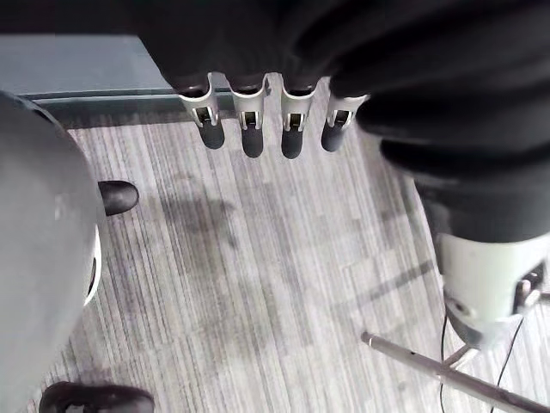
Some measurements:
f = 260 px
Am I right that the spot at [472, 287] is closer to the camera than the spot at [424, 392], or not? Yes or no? yes
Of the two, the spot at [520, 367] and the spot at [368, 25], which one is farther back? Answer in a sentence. Between the spot at [368, 25] and the spot at [520, 367], the one that lies farther from the camera is the spot at [520, 367].
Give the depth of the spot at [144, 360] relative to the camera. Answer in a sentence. Measured from the camera, the spot at [144, 360] is 50.8 cm away.
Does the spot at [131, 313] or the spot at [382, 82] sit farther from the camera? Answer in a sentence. Of the spot at [131, 313] and the spot at [382, 82], the camera is farther from the spot at [131, 313].
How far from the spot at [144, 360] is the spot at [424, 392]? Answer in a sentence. A straight line from the spot at [424, 392] to the spot at [144, 360] would be 77.3 cm long.
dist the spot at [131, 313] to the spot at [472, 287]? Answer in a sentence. The straight-line distance between the spot at [131, 313] and the spot at [472, 287] is 57.5 cm.
